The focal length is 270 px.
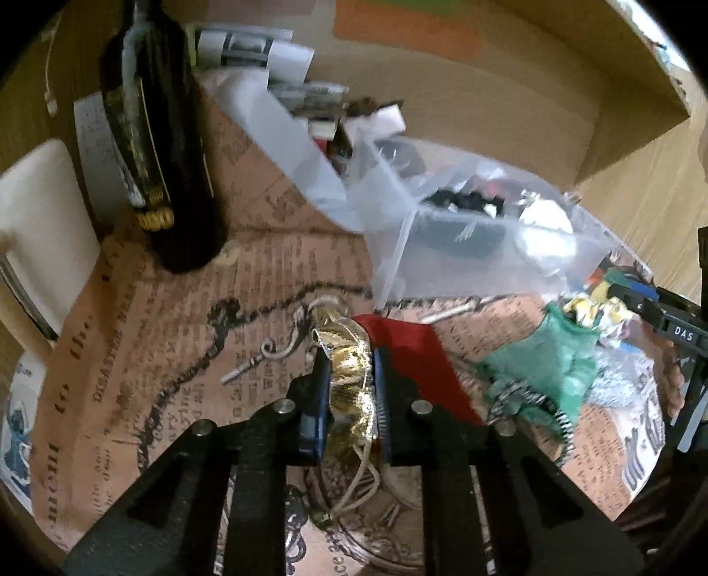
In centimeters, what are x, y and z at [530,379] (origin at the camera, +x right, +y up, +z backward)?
(10.7, -5.6, -13.2)

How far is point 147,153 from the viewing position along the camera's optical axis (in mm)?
125

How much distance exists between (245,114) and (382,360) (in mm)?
226

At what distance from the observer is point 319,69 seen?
0.278 m

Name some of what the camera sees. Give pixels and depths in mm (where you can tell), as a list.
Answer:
- dark wine bottle (163, 146): 134 mm
- clear plastic bin (442, 247)
- crumpled gold fabric pouch (349, 390): 103 mm
- printed newspaper covering (176, 336): 150 mm
- red cloth (411, 354): 140 mm

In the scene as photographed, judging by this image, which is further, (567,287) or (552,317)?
(567,287)

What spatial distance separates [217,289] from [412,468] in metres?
0.174

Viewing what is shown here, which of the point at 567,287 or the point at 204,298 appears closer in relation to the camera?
the point at 204,298

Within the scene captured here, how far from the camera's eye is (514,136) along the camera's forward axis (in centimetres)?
35.7

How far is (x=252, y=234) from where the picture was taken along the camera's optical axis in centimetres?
22.7

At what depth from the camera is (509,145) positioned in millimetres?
371

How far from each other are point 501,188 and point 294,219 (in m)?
0.294

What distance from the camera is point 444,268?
170mm

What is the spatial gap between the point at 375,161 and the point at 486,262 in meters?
0.107

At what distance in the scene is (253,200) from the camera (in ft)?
0.685

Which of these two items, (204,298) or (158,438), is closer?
(158,438)

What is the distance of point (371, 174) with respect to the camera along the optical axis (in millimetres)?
194

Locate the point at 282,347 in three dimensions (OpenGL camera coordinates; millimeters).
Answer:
(-43, -37, -157)
